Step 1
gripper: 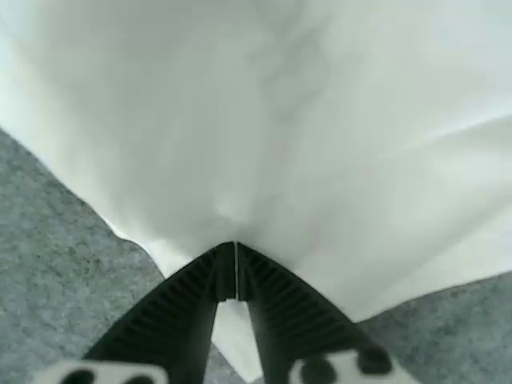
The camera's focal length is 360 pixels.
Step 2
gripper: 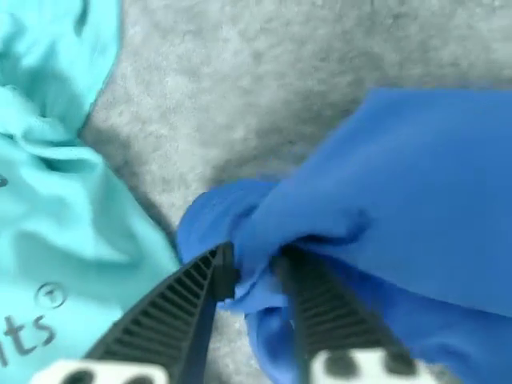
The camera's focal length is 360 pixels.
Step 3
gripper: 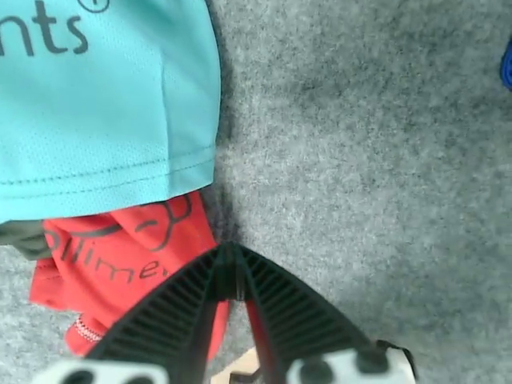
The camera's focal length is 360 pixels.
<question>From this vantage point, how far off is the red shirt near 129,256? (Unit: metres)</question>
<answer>Approximately 0.172 m.</answer>
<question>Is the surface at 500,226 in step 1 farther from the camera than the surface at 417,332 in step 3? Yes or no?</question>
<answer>No.</answer>
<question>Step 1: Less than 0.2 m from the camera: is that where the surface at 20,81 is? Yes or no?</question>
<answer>Yes.</answer>
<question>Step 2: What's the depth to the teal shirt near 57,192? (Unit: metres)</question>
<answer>Approximately 0.167 m.</answer>
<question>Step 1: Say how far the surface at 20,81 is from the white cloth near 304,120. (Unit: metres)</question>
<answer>Approximately 0.095 m.</answer>
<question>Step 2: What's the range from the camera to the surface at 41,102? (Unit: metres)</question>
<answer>Approximately 0.189 m.</answer>
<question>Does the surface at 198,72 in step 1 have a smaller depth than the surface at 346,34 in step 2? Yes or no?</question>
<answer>Yes.</answer>
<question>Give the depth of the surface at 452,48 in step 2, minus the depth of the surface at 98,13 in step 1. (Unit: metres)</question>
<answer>0.069 m.</answer>
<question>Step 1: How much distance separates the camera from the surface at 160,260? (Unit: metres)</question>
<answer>Approximately 0.151 m.</answer>
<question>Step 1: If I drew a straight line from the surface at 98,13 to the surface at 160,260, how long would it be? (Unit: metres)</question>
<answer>Approximately 0.093 m.</answer>
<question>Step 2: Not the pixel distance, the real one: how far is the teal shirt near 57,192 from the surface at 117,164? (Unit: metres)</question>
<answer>Approximately 0.040 m.</answer>
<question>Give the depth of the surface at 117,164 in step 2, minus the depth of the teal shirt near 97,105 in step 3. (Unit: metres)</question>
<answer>0.068 m.</answer>
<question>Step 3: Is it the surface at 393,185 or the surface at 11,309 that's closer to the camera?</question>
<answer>The surface at 393,185.</answer>
